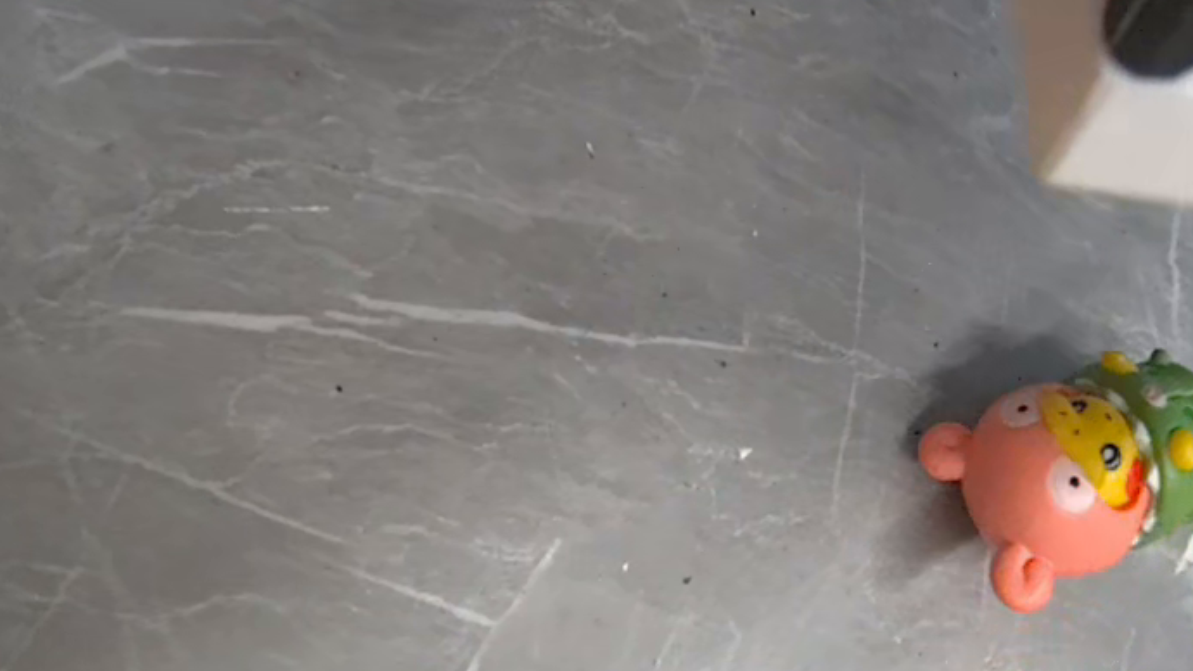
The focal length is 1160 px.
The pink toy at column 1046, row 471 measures 3.7 cm across.
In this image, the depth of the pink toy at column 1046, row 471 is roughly 24.3 cm.
